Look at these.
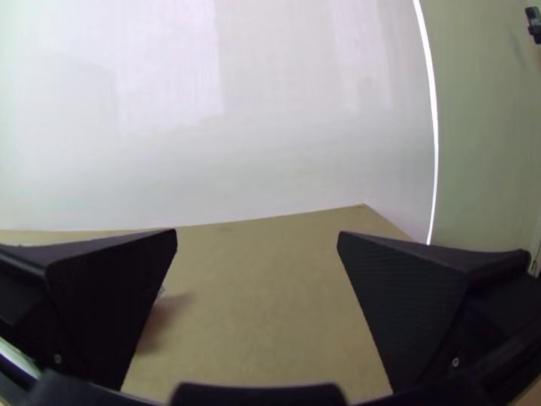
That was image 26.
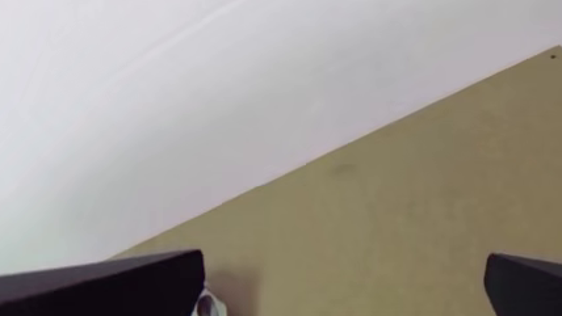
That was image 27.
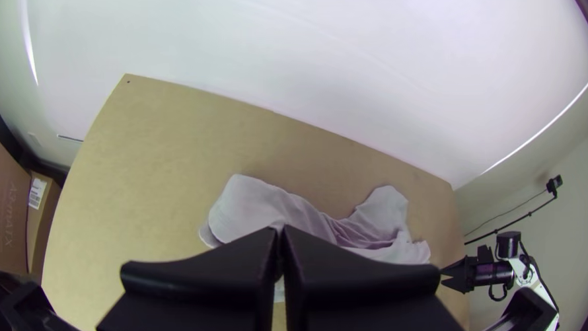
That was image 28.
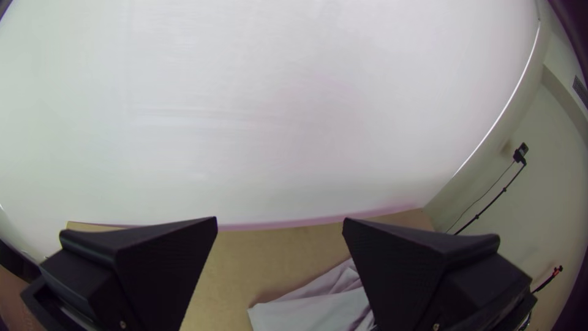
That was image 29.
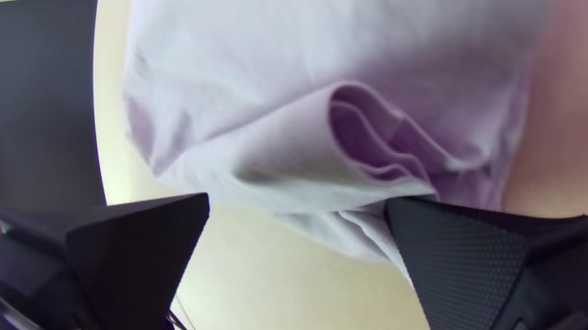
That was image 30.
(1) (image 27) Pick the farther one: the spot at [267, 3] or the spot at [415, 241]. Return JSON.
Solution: {"estimate": "spot at [267, 3]"}
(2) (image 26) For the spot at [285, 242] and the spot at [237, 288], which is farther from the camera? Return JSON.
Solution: {"estimate": "spot at [285, 242]"}
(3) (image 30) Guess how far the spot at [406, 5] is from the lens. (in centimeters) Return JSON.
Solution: {"estimate_cm": 9.7}
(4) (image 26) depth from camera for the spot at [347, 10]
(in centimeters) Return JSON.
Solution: {"estimate_cm": 48.3}
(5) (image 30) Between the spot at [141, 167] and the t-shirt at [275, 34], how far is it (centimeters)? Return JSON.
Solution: {"estimate_cm": 31.8}
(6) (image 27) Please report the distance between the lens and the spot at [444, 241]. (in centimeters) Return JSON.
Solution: {"estimate_cm": 38.2}
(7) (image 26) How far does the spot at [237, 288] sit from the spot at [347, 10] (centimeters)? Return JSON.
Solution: {"estimate_cm": 64.4}
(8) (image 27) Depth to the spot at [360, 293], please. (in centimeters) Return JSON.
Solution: {"estimate_cm": 39.1}
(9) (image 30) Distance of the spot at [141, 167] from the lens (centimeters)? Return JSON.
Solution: {"estimate_cm": 36.1}
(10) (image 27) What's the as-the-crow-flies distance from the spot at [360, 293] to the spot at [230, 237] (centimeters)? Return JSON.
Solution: {"estimate_cm": 20.0}
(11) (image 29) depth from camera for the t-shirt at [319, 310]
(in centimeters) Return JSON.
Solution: {"estimate_cm": 36.7}
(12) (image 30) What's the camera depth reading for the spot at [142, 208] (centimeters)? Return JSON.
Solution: {"estimate_cm": 6.7}
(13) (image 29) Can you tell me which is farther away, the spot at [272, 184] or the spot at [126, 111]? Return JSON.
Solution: {"estimate": "spot at [272, 184]"}
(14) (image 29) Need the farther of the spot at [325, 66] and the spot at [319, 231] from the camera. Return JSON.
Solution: {"estimate": "spot at [319, 231]"}
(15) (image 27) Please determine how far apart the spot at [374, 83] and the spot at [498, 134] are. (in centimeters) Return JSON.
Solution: {"estimate_cm": 16.8}
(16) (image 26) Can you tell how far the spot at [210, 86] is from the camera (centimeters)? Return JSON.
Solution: {"estimate_cm": 51.5}
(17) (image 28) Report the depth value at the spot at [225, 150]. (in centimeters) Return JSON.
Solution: {"estimate_cm": 42.3}
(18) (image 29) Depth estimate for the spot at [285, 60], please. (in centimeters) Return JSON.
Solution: {"estimate_cm": 23.2}
